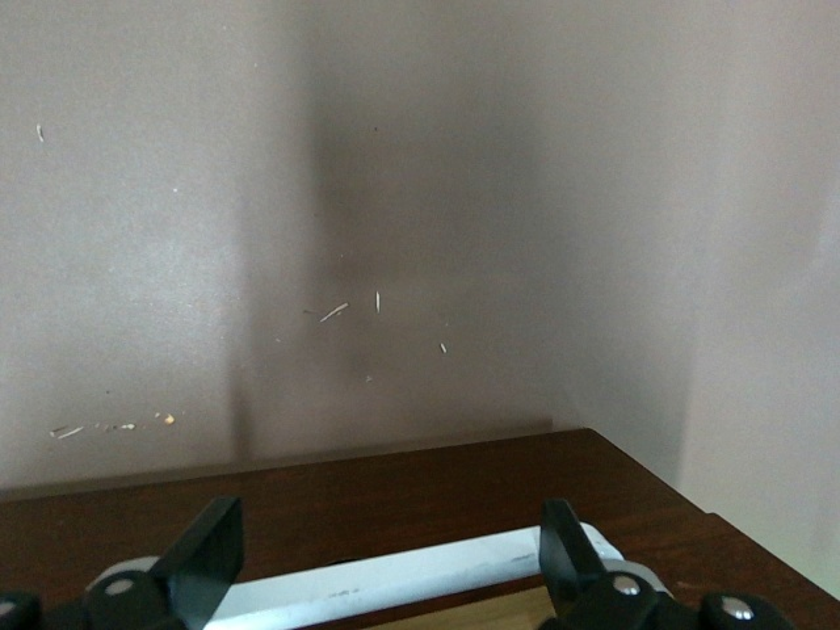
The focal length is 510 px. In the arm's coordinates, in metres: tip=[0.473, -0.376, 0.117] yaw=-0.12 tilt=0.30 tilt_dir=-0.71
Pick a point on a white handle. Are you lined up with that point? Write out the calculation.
White handle: at (395, 583)
Spot straight below the gripper: (348, 378)
Offset right in the picture: about -0.002 m
Offset up in the picture: about -0.016 m
Picture right, in the arm's axes = (cos(yaw), sin(yaw)) = (cos(-0.12), sin(-0.12)) = (0.993, -0.120)
Picture up, in the arm's axes = (-sin(yaw), cos(yaw)) = (0.120, 0.993)
Move = offset right * picture right + offset up * picture up = -0.002 * (0.993, -0.120) + (-0.016) * (0.120, 0.993) = (-0.004, -0.016) m
Goal = tip + move = (0.473, -0.376) + (-0.004, -0.016) = (0.469, -0.392) m
Length of the move = sqrt((-0.004)^2 + (-0.016)^2) = 0.016 m
Lined up (within 0.02 m)? 0.016 < 0.02, so yes
